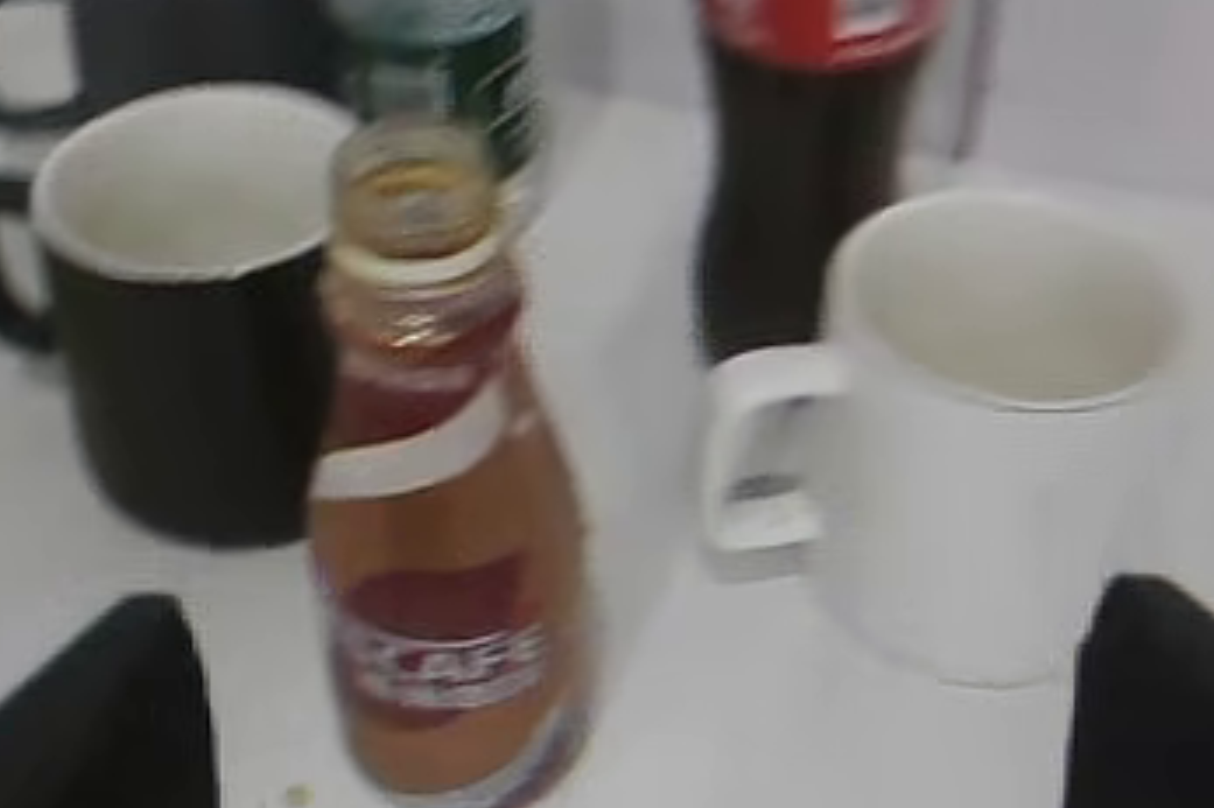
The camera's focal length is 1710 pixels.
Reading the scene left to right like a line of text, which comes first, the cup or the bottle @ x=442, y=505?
the bottle
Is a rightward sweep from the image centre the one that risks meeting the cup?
yes
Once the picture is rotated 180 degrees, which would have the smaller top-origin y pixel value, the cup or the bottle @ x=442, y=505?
the bottle
